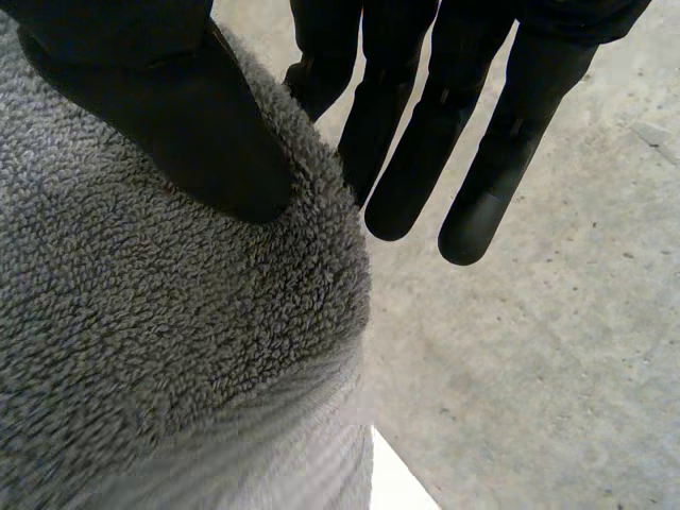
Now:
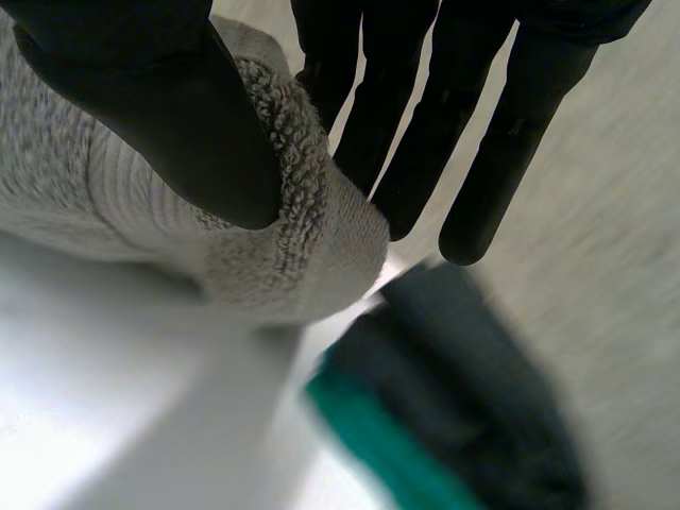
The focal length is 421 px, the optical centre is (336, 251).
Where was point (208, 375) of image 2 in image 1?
out of view
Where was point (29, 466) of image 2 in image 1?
out of view
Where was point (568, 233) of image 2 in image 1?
[605, 477]
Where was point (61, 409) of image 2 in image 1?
out of view
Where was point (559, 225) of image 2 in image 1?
[595, 466]
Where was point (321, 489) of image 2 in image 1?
out of view
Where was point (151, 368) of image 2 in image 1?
out of view
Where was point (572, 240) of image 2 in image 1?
[609, 486]
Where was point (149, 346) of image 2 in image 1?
out of view
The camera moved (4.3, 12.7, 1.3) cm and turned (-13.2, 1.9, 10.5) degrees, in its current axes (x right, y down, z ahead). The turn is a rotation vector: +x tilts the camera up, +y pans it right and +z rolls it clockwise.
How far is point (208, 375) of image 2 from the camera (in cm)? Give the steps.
In image 1: out of view, so can't triangulate
Depth by eye ≈ 30.9 cm
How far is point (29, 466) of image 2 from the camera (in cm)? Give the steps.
In image 1: out of view, so can't triangulate
Depth by eye ≈ 20.4 cm
